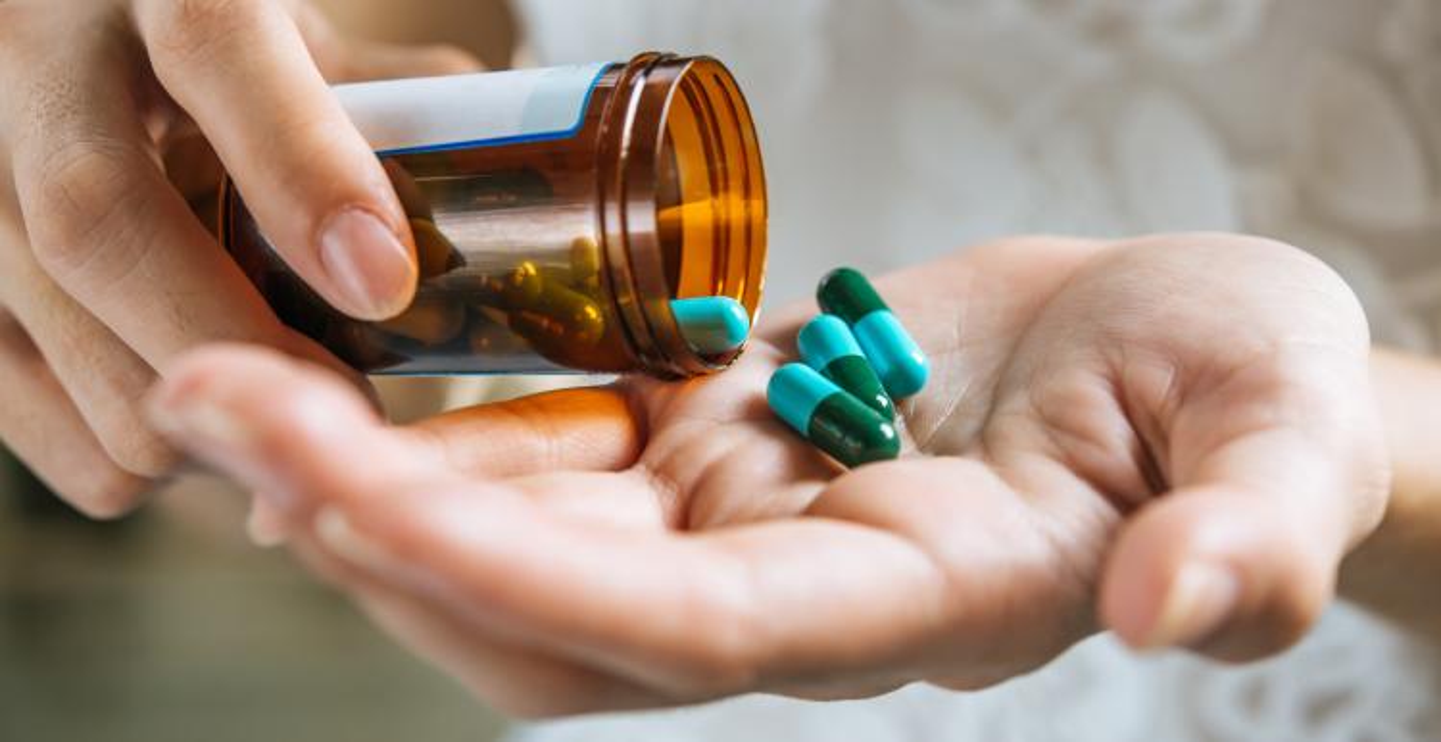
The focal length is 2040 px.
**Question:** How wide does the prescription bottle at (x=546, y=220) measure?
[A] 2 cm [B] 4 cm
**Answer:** B

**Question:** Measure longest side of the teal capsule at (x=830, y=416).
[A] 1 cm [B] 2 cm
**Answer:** B

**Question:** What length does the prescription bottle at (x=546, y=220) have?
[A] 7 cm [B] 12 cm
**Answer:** A

